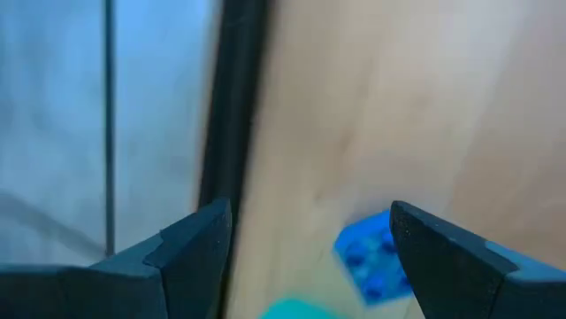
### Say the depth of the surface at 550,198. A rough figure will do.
The surface at 550,198 is at a depth of 10 cm.

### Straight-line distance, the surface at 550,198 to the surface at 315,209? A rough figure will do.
In the real scene, the surface at 550,198 and the surface at 315,209 are separated by 9 cm, point to point.

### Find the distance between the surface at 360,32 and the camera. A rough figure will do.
The surface at 360,32 sits 12 cm from the camera.

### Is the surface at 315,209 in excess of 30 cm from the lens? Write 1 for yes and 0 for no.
0

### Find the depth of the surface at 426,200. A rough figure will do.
In camera coordinates, the surface at 426,200 has a depth of 12 cm.

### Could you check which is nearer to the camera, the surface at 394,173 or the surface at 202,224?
Between the surface at 394,173 and the surface at 202,224, the one that comes first in depth is the surface at 202,224.

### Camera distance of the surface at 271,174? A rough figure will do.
Measured from the camera, the surface at 271,174 is 15 cm away.

